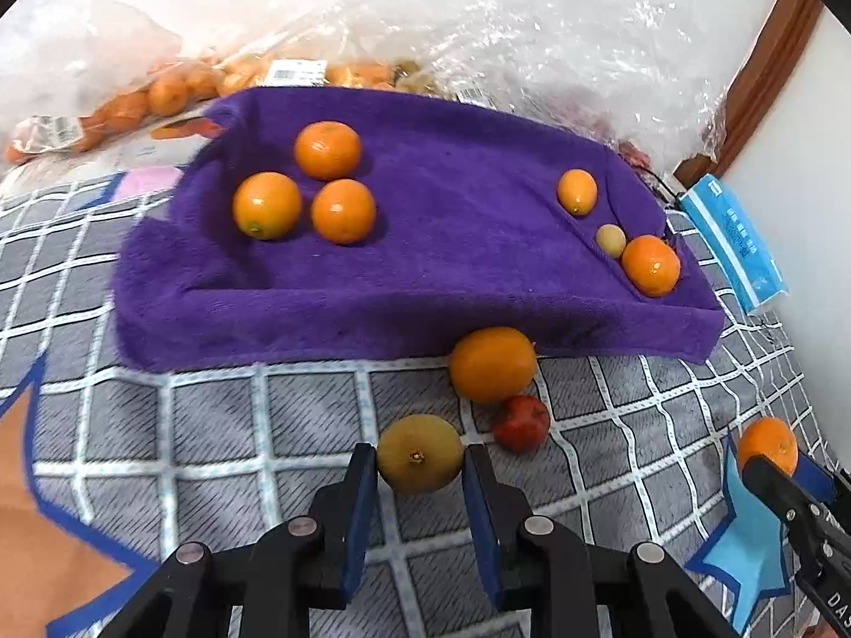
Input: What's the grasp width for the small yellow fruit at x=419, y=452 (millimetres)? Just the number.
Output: 27
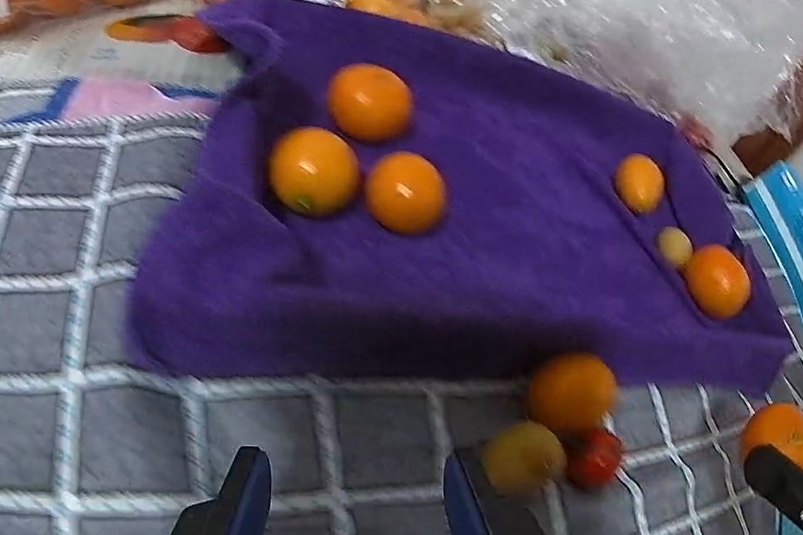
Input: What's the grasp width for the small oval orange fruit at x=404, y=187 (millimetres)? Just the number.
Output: 34
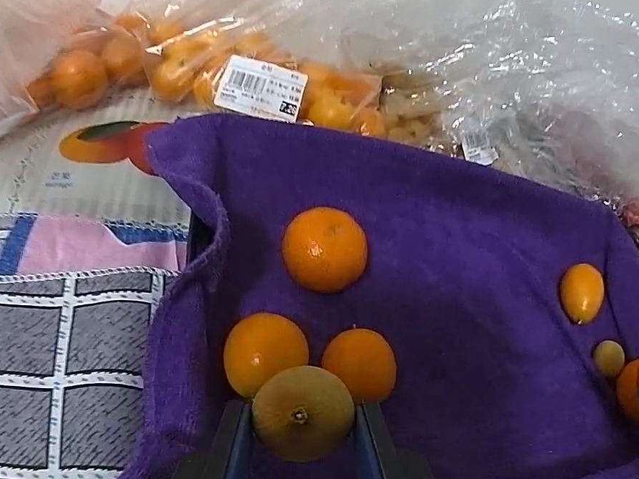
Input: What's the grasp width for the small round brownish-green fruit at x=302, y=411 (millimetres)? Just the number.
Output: 27
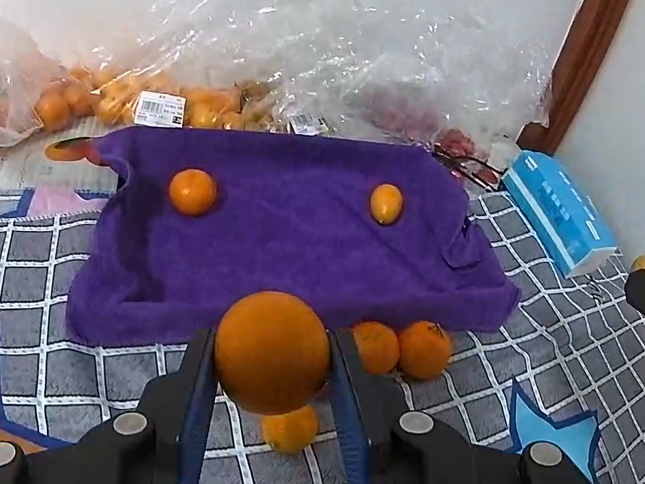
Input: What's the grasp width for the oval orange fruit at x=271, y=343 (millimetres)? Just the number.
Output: 28
